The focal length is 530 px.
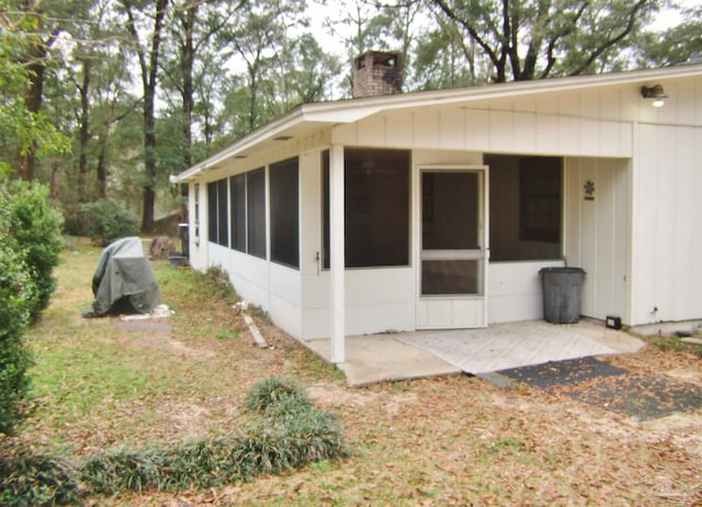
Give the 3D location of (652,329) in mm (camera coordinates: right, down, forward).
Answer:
(3817, 966, 6734)

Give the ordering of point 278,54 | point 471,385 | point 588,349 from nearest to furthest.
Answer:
point 471,385, point 588,349, point 278,54

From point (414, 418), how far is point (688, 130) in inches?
218

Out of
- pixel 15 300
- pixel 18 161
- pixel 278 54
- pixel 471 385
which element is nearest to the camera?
pixel 15 300

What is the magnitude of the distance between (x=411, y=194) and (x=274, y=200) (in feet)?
6.48

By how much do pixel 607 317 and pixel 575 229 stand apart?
4.18 ft

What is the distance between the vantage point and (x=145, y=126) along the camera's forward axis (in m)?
23.1

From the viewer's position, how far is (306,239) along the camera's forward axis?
20.6ft

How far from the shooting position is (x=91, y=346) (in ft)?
20.8

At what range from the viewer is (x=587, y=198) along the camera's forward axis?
7.20 m

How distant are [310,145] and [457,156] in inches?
80.4

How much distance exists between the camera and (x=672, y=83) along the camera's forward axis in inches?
265

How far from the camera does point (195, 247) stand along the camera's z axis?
14500 mm

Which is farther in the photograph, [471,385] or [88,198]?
[88,198]

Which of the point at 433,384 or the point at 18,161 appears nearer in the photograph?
the point at 433,384

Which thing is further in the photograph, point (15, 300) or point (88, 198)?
point (88, 198)

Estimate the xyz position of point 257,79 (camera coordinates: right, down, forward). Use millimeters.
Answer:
(-4940, -9158, 27984)

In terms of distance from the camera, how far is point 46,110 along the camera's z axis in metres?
22.3

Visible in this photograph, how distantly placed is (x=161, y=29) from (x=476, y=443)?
2372cm

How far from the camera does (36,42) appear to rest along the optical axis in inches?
236

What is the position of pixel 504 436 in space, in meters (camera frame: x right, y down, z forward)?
(1.10, 1.32, 3.83)

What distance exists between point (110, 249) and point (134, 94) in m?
21.1

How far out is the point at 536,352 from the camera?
5902 millimetres
